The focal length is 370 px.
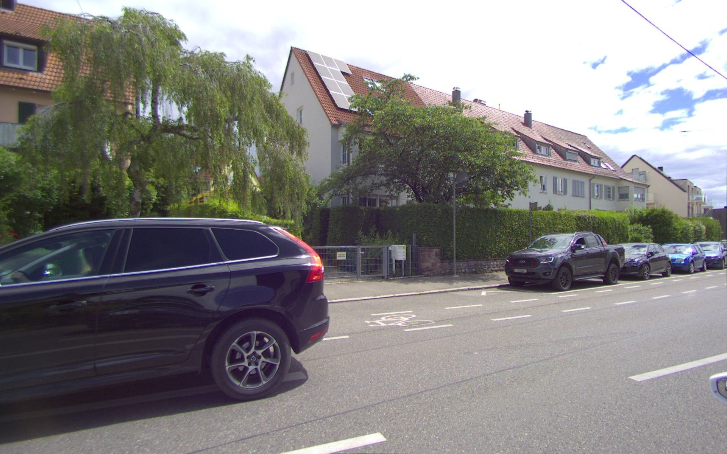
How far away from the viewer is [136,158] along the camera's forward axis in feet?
31.9

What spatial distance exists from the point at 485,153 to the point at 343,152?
8.04 meters

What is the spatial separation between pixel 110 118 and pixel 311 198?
896cm

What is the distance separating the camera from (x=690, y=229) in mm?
30139

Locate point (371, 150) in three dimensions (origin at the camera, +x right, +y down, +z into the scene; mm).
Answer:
(235, -3242, 15862)

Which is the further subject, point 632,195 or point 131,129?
point 632,195

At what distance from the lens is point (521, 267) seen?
11785 mm

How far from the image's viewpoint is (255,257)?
12.1ft

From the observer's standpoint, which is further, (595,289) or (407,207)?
(407,207)

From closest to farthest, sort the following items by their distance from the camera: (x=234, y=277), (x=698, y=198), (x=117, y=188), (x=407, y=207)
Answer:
(x=234, y=277) → (x=117, y=188) → (x=407, y=207) → (x=698, y=198)

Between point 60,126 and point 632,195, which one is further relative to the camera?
point 632,195

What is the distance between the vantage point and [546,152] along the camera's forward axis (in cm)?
3526

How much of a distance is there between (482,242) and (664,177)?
50.8 meters

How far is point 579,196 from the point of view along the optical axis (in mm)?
37517

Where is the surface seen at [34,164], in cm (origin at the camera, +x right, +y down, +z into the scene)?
(-698, -132, 785)

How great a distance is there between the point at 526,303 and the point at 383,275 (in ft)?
16.8

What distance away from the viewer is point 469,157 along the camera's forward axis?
45.5ft

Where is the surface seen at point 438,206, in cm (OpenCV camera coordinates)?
(278, -88, 1437)

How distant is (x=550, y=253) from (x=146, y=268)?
11.1m

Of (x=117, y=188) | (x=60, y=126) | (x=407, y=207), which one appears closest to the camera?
(x=60, y=126)

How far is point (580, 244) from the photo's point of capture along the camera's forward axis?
12.4 m

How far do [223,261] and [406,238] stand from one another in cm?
1126

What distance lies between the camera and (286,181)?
10694 mm
